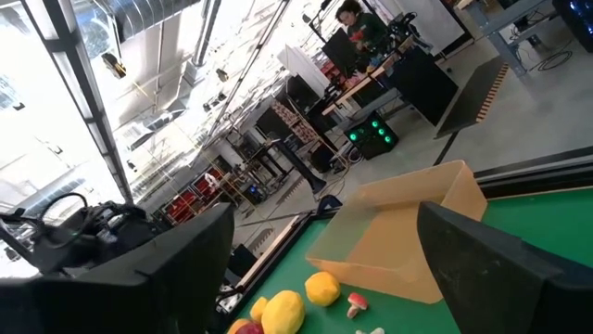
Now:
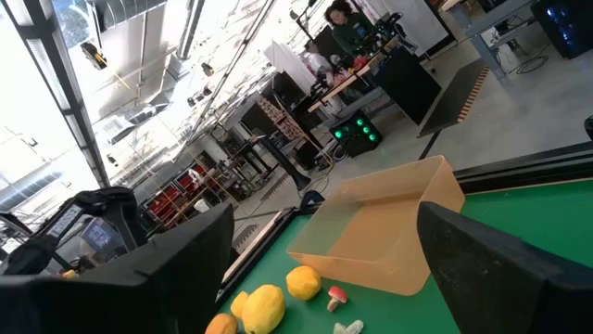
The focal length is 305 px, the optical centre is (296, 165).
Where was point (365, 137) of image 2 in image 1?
[381, 139]
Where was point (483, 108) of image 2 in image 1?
[502, 106]
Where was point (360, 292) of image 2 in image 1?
[381, 299]
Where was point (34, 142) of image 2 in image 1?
[59, 150]
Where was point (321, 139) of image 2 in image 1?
[335, 142]
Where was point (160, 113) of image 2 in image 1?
[177, 119]
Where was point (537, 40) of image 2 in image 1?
[560, 35]
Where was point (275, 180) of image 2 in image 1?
[290, 183]
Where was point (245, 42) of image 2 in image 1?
[258, 47]
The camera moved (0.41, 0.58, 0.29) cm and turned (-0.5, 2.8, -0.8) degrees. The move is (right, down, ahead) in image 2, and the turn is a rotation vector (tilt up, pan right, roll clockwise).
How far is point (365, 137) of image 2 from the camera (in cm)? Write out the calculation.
In image 1: (381, 139)
Lens distortion: small
Corrected for the turn = (381, 139) rotated by (0.5, -2.8, 0.8) degrees = (366, 138)
Shift in x = 366 - 365 = 1 px, too small to triangulate
Depth by eye ≈ 355.8 cm
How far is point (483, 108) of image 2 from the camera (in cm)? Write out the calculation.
In image 1: (502, 106)
Lens distortion: small
Corrected for the turn = (502, 106) rotated by (0.5, -2.8, 0.8) degrees = (482, 108)
Shift in x = 482 - 483 = -1 px, too small to triangulate
Depth by eye ≈ 250.2 cm
